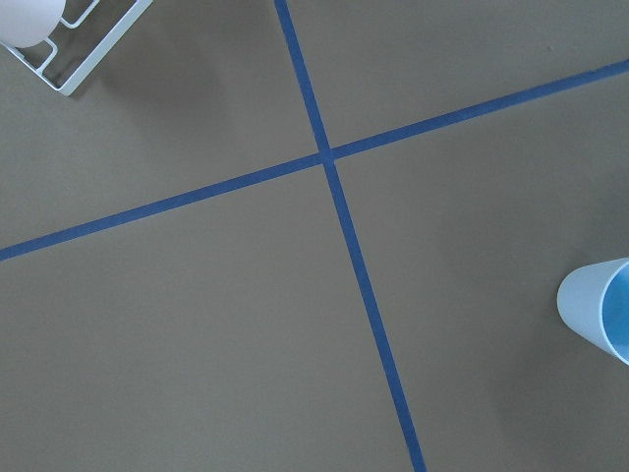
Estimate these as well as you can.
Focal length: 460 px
Q1. What's the distance from my viewpoint to the surface at (550, 249), in inches? A rough figure will do.
A1. around 15 in

Q2. distance from camera to the surface at (411, 34), in inches? A rough figure will do.
A2. around 15 in

Q3. Depth to the surface at (173, 389), please. (Unit: inches) A rough figure will do.
A3. around 15 in

Q4. please estimate depth for the surface at (42, 166)
(Unit: inches) A rough figure will do.
A4. around 16 in

